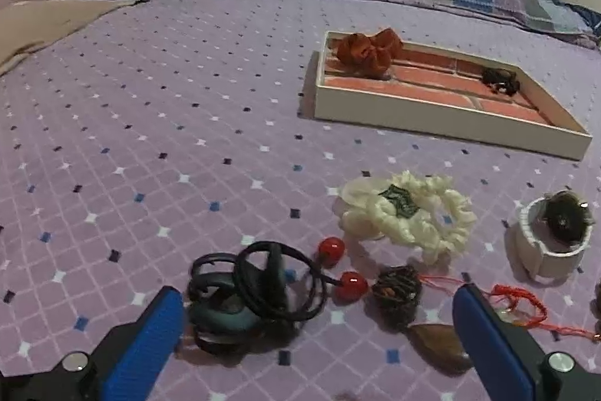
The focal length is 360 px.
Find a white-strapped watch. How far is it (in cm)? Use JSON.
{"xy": [551, 234], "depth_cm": 24.3}
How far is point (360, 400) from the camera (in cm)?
14.1
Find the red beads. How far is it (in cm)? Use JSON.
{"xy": [352, 286], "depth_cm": 18.4}
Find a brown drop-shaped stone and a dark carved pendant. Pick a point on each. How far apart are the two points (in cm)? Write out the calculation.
Brown drop-shaped stone: at (439, 343), depth ≈ 16.0 cm
Dark carved pendant: at (395, 296), depth ≈ 17.6 cm
Offset in the image plane ≈ 3.0 cm
Depth offset = 17.6 − 16.0 = 1.6 cm
Total distance = √(offset in the image plane² + depth offset²) = √(3.0² + 1.6²) = 3.4 cm
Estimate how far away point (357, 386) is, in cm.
14.7
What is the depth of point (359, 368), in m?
0.155
